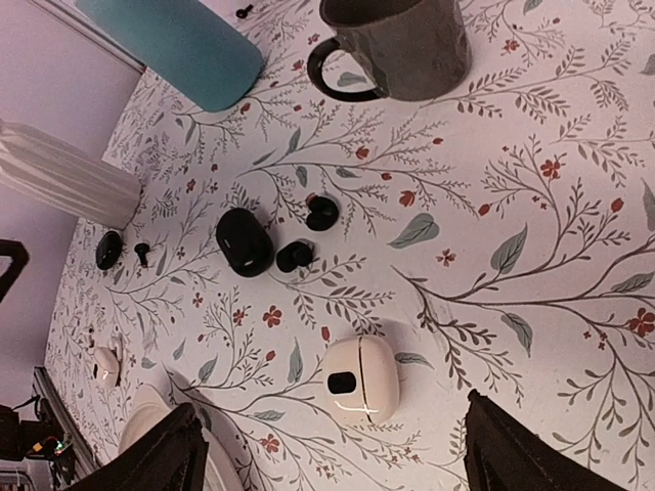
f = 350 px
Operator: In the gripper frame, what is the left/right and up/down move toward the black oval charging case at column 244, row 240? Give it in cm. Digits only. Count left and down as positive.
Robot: [6.5, 2.2]
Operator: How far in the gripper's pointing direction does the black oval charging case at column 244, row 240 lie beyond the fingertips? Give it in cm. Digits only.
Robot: 17.5
